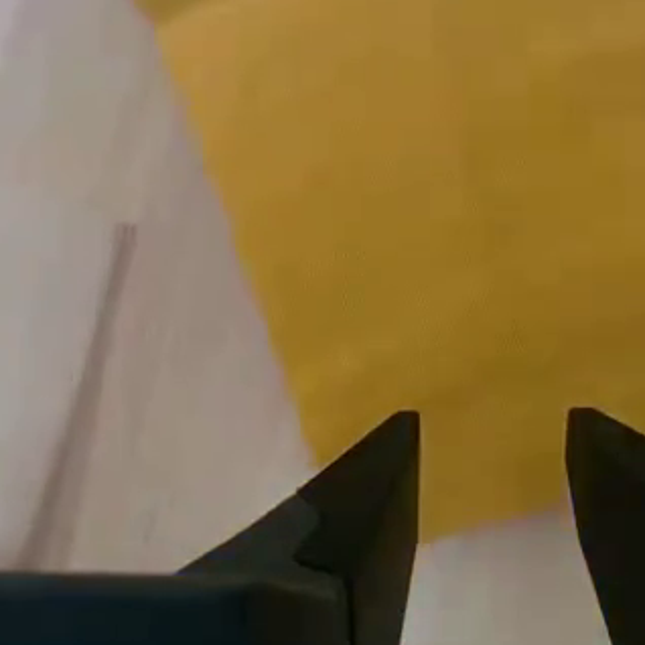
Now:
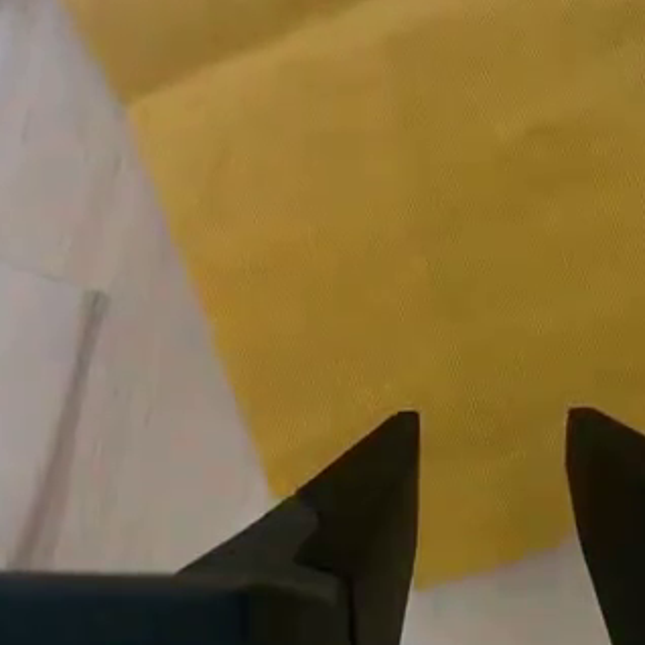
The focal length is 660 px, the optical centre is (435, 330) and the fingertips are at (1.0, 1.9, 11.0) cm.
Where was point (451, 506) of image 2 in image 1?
[478, 448]
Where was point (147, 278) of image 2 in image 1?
[178, 203]
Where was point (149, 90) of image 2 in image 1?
[180, 10]
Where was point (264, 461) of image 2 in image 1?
[297, 397]
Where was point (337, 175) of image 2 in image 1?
[374, 101]
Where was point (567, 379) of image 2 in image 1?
[606, 317]
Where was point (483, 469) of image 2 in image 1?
[514, 410]
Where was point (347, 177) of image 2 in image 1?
[385, 103]
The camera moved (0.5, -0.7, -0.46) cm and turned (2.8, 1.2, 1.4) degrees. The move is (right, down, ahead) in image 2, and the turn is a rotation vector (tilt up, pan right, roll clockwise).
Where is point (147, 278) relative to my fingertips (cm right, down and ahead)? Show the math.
Match in image 1: (178, 203)
Lens distortion: small
Without the rotation = (178, 203) rotated by (-2.8, -1.2, -1.4) degrees = (161, 242)
Parallax in y = 242 - 278 = -36 px
Pixels from centre = 242 - 330 = -88 px
Depth = (focal length * move down - pixels from centre * move ahead) / parallax = (660 * (-0.7) - (-88) * (-0.46)) / (-36) = (-462 - 40.48) / (-36) = -502.48 / (-36) = 14.0 cm
Right of the camera = (x - centre x) * depth / focal length = (147 - 435) * 14.0 / 660 = -6.1 cm
Down from the camera = (y - centre y) * depth / focal length = (278 - 330) * 14.0 / 660 = -1.1 cm
Offset = (right, down, depth) - fingertips = (-6.1, -1.1, 14.0) - (1.0, 1.9, 11.0) = (-7.1, -3.0, 3.0) cm
Between the fingers? no
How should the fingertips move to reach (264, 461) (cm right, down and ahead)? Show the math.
Match in image 1: (297, 397)
Lens distortion: small
Without the rotation = (297, 397) rotated by (-2.8, -1.2, -1.4) degrees = (284, 434)
Parallax in y = 434 - 461 = -27 px
Pixels from centre = 434 - 330 = 104 px
Depth = (focal length * move down - pixels from centre * move ahead) / parallax = (660 * (-0.7) - 104 * (-0.46)) / (-27) = (-462 - (-47.84)) / (-27) = -414.16 / (-27) = 15.3 cm
Right of the camera = (x - centre x) * depth / focal length = (264 - 435) * 15.3 / 660 = -4.0 cm
Down from the camera = (y - centre y) * depth / focal length = (461 - 330) * 15.3 / 660 = 3.0 cm
Offset = (right, down, depth) - fingertips = (-4.0, 3.0, 15.3) - (1.0, 1.9, 11.0) = (-5.0, 1.1, 4.3) cm
Between the fingers? no
